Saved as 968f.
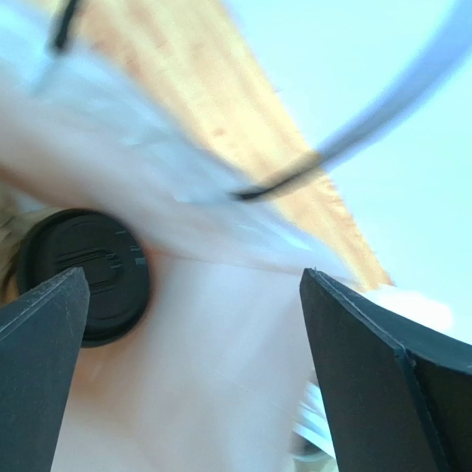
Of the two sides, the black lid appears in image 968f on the left.
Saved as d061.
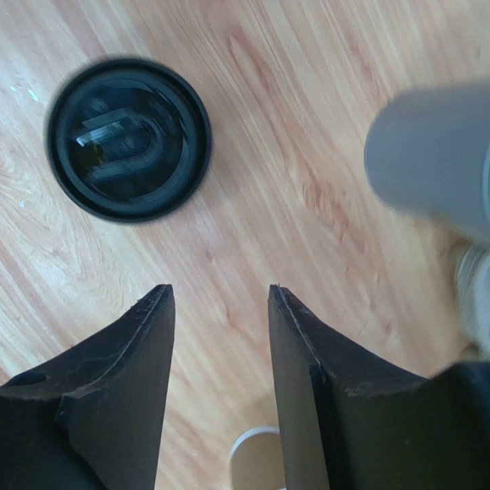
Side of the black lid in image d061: left.
